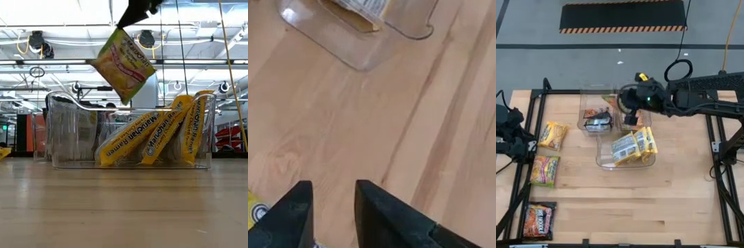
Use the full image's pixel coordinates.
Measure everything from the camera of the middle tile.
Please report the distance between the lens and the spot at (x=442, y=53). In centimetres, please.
approx. 52.0 cm

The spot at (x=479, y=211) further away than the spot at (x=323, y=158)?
yes

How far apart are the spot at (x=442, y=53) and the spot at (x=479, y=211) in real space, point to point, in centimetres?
approx. 22.0 cm

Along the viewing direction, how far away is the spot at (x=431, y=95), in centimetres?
approx. 48.9 cm

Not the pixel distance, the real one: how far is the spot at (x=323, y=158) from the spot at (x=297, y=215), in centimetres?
approx. 31.4 cm

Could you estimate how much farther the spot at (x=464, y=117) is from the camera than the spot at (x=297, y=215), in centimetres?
approx. 43.6 cm

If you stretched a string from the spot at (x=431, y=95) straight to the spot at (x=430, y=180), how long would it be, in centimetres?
approx. 11.5 cm

